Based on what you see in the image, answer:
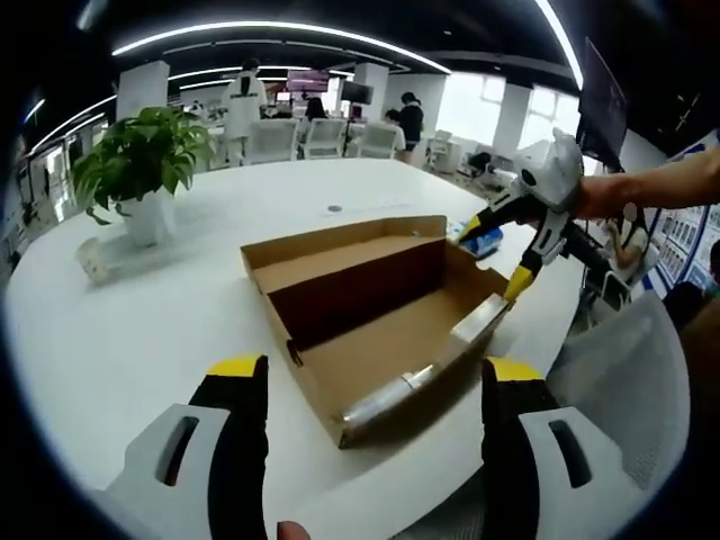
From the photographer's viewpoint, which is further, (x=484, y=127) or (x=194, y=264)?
(x=484, y=127)

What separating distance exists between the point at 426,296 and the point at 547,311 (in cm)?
28.1

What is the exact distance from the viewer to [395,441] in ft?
0.637

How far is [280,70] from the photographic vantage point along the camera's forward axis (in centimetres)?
446.1

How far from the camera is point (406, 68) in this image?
189.31 inches

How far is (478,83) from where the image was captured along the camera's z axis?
3.890 metres

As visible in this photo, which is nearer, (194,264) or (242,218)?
(194,264)

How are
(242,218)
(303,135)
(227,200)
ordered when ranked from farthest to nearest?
(303,135), (227,200), (242,218)

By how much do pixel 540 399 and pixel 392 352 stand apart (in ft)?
0.776

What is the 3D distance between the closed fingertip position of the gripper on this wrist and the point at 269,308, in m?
0.134

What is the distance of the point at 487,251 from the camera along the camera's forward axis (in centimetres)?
53.6

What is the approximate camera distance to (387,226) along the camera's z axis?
0.495m

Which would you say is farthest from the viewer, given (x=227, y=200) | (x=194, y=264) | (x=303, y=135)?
(x=303, y=135)

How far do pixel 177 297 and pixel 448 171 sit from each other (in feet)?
16.311

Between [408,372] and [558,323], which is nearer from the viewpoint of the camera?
[408,372]

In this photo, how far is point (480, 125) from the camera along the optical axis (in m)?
4.244

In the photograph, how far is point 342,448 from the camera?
0.596 feet

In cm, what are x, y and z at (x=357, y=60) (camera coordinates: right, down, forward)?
(-35.9, -537.2, 466.5)

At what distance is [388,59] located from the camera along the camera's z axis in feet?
14.413

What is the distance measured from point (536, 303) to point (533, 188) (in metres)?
0.302

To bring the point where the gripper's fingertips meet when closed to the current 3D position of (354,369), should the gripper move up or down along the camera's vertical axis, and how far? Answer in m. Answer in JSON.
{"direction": "down", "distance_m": 0.076}

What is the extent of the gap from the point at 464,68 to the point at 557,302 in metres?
6.117

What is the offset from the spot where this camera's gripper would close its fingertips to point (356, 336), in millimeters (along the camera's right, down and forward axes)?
(-16, 47, 176)

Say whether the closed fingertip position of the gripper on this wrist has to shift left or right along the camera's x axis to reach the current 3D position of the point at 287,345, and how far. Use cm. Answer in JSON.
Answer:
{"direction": "left", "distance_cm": 6.9}

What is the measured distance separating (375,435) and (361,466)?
3.8 cm

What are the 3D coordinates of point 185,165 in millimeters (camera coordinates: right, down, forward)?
(-366, -189, 336)

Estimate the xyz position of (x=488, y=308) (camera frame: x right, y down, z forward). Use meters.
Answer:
(0.158, 0.062, 0.287)
